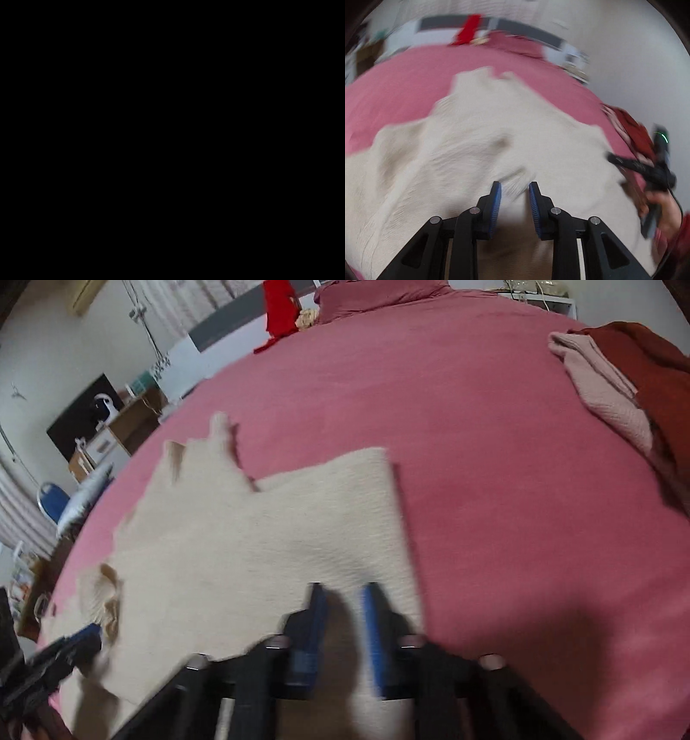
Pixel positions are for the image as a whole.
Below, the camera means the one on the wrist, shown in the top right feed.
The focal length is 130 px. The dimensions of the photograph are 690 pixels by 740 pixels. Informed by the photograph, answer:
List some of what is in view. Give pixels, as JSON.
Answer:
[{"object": "cream knitted sweater", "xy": [474, 133]}]

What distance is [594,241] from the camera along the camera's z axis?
5.0cm

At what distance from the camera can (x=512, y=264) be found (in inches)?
2.89

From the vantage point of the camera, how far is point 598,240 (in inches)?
1.94
